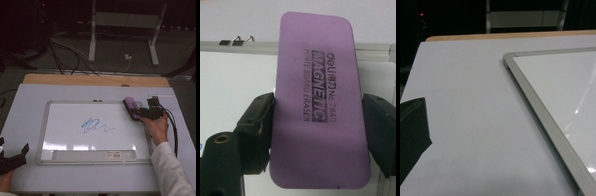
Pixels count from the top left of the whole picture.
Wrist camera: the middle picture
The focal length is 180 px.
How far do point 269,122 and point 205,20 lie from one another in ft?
1.037

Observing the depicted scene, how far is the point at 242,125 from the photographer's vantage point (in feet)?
0.227

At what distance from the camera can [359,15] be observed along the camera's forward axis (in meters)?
0.190

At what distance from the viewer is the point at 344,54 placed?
4.28 inches

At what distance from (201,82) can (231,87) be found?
0.055 meters

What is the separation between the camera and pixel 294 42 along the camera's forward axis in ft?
0.368

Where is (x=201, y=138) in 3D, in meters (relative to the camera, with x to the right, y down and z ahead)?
(-0.103, 0.043, 0.189)

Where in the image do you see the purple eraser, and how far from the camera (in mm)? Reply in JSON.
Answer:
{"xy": [317, 101], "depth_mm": 93}

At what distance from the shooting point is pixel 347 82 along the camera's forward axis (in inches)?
3.86

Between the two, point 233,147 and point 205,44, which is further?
point 205,44

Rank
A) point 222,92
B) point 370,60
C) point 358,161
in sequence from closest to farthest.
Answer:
point 358,161
point 370,60
point 222,92

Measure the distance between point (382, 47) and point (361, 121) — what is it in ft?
0.300

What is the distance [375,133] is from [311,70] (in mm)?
47

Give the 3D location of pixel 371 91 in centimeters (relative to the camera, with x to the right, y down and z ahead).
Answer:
(5.9, -0.6, 14.1)

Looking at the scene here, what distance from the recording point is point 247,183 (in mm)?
147

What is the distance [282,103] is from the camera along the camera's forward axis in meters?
0.093

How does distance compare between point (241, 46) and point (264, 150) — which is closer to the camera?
point (264, 150)

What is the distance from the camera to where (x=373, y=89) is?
141 millimetres
